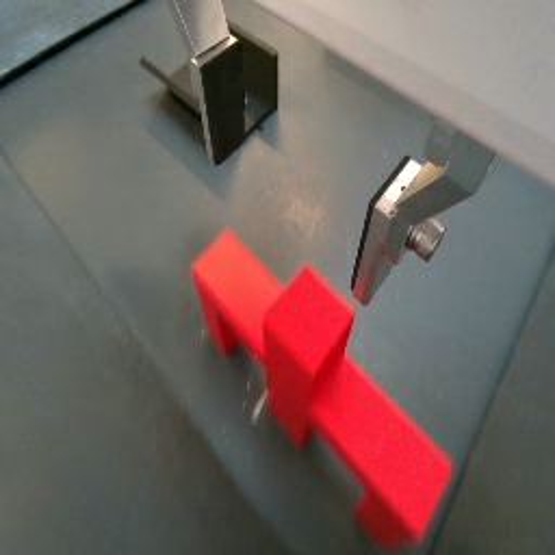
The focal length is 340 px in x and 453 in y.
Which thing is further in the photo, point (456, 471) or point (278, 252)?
point (278, 252)

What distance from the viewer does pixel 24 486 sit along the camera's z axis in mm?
148

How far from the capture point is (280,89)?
0.390 metres

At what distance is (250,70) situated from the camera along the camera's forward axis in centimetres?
36.5

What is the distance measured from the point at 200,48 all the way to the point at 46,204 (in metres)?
0.272

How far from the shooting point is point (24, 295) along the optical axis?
22.4 centimetres

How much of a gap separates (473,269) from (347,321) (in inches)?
7.41

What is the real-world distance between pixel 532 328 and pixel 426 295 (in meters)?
0.072

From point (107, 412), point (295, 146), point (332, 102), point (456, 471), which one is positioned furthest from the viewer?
point (332, 102)

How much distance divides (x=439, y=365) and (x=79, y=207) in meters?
0.331

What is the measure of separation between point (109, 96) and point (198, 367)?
28.6 centimetres

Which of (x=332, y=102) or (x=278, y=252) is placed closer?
(x=278, y=252)

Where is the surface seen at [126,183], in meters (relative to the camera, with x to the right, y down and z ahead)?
(-0.142, -0.070, 0.332)

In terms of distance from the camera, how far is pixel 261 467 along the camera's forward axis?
8.71 inches

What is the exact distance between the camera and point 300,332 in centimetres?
14.9

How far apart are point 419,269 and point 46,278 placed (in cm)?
29.2

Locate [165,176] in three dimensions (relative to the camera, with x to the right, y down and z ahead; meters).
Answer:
(-0.105, -0.075, 0.335)

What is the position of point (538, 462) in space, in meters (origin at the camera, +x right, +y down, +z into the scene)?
(0.149, 0.078, 0.187)

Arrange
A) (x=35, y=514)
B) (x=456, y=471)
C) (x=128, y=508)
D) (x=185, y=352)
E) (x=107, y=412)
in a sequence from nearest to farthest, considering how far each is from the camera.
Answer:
(x=35, y=514), (x=128, y=508), (x=107, y=412), (x=456, y=471), (x=185, y=352)

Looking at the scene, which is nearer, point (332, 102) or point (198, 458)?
point (198, 458)

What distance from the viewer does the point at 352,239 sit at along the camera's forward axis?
11.70 inches

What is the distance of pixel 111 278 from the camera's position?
286 mm

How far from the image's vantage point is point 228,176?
33.4cm
